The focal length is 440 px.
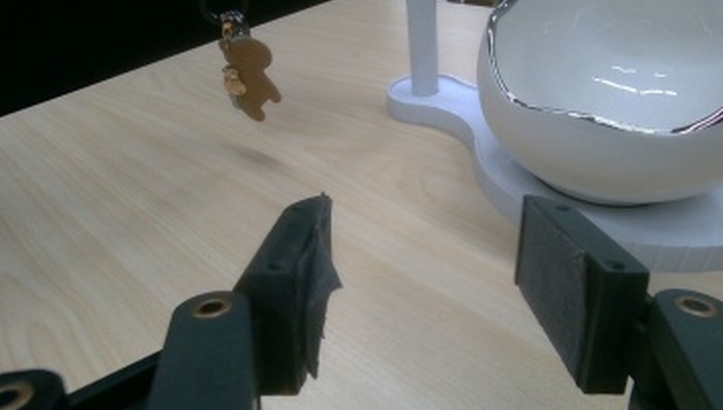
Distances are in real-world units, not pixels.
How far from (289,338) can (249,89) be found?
0.22 meters

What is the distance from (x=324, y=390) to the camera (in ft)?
0.54

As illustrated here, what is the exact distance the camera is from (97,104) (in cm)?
40.6

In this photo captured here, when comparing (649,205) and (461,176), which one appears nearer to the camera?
(649,205)

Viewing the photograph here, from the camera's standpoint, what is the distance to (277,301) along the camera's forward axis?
0.234ft

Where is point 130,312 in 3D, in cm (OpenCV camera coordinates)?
(-10.6, 4.9, 20.8)

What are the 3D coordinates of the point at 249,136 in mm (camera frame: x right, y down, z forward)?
(-83, -51, 330)

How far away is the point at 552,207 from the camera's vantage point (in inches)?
3.59

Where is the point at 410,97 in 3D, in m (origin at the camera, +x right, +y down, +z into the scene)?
(0.037, -0.079, 0.320)

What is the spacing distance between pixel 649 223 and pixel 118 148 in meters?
0.35

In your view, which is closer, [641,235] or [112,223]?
[641,235]

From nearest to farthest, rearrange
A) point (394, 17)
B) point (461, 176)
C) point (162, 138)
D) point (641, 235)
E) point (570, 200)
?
point (641, 235)
point (570, 200)
point (461, 176)
point (162, 138)
point (394, 17)

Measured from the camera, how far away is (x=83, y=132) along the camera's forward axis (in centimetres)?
36.5

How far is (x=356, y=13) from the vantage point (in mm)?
551

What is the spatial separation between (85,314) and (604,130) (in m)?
0.24

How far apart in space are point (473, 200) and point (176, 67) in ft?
1.19

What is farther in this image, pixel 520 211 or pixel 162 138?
pixel 162 138

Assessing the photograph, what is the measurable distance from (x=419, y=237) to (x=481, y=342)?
2.62 inches

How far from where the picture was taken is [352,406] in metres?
0.16

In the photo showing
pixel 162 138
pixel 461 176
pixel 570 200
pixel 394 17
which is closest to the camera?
pixel 570 200

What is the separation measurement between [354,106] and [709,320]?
30.8cm

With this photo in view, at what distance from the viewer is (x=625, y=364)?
2.82 inches

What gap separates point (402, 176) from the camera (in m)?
0.27
